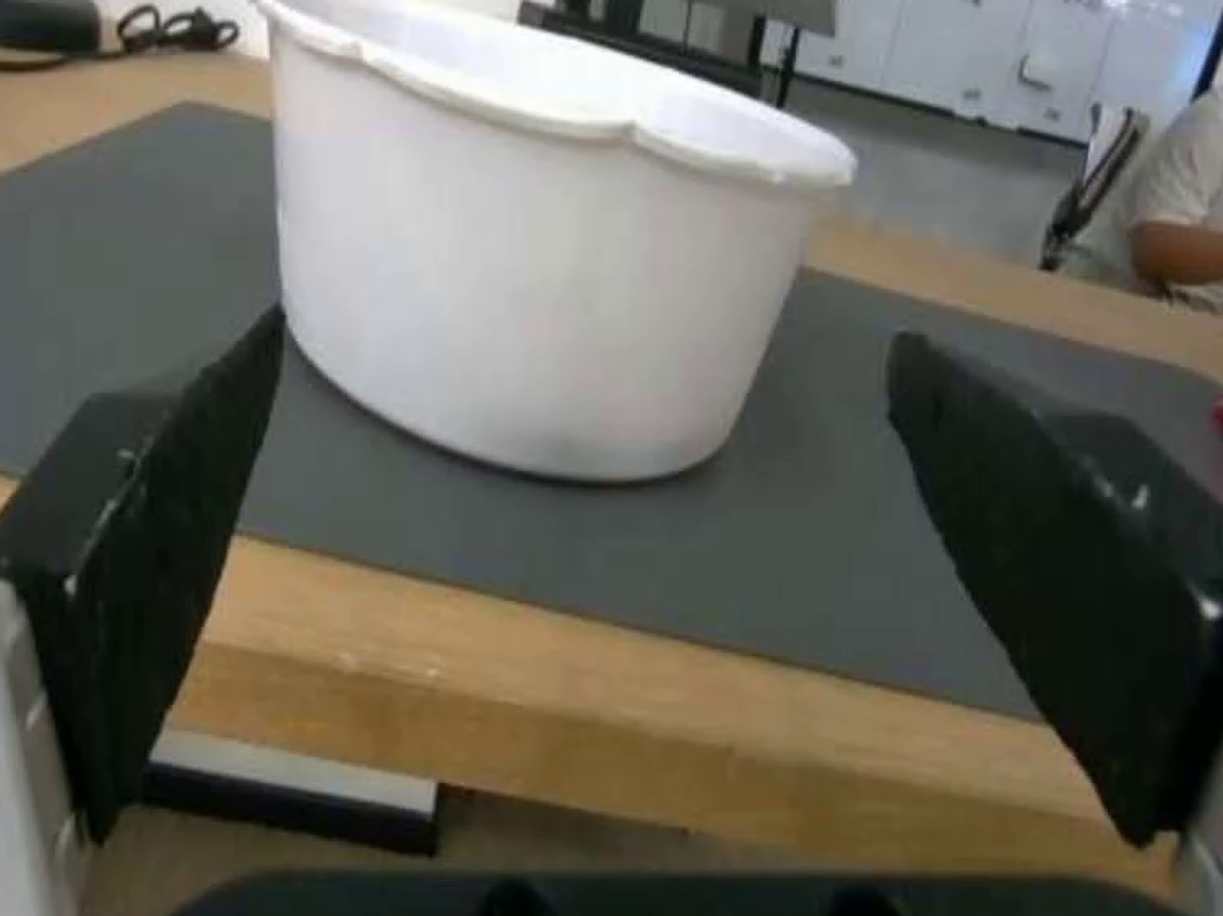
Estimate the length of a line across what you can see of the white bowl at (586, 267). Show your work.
Actual size ≈ 17.5 cm
Opposite edges: (276, 168), (773, 328)
Size in pixels = √((773 − 276)² + (328 − 168)²) = 522 px
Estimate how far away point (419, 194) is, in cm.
22.5
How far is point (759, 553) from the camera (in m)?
0.27
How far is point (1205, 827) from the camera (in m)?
0.08
